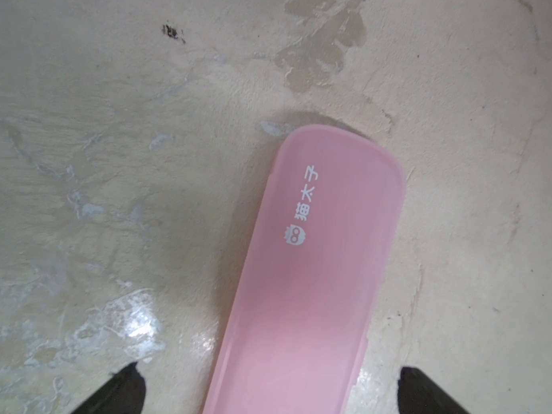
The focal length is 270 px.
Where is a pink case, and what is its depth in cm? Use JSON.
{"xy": [295, 341], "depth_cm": 13.7}
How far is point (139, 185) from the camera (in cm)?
13.9
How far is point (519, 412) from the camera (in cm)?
18.8
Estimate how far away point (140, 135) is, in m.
0.138
